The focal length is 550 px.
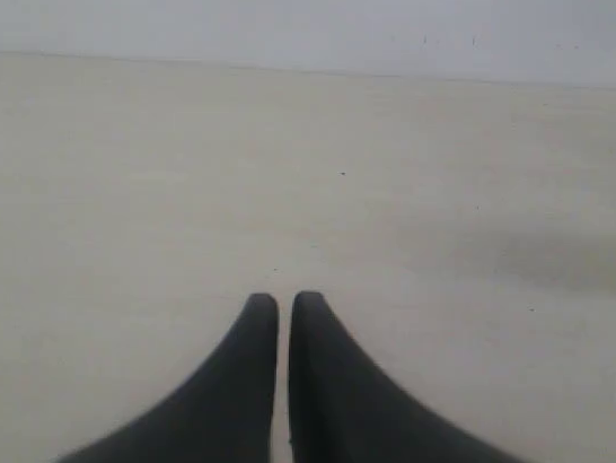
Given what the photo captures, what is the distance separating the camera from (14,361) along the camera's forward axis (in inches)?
12.73

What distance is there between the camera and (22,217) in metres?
0.430

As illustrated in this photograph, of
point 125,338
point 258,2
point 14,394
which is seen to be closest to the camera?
point 14,394

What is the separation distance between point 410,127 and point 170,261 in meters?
0.298

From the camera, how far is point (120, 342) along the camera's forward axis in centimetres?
33.7

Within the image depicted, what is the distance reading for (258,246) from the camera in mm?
411

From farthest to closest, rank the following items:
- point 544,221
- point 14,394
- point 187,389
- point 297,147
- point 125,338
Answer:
point 297,147 → point 544,221 → point 125,338 → point 14,394 → point 187,389

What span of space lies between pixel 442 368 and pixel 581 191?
0.803 ft

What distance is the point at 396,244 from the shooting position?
1.371 ft

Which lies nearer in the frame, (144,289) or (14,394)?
(14,394)

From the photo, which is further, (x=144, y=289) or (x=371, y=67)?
(x=371, y=67)

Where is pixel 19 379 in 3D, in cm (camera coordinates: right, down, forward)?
(-16.2, 8.3, 31.4)

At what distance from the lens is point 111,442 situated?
62mm

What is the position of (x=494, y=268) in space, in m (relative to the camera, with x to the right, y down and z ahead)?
(0.132, 0.026, 0.401)

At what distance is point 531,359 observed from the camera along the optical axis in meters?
0.337

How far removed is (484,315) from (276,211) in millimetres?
175

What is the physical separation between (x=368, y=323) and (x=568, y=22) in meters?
0.461

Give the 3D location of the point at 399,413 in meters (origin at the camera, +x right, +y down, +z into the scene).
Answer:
(0.012, 0.023, 0.072)

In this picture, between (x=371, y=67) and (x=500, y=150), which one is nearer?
(x=500, y=150)

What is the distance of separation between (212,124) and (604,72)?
0.453 m

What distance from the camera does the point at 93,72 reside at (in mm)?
658

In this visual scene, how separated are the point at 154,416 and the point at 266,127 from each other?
512mm

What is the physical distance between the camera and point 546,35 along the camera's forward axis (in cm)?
62.6
